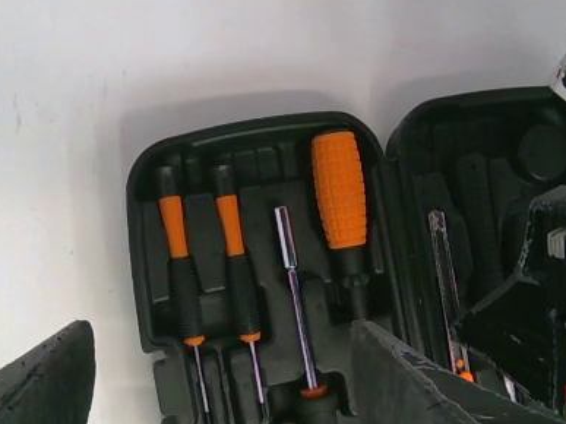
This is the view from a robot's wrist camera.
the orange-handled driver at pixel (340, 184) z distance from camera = 30.9 cm
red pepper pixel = Not in the image
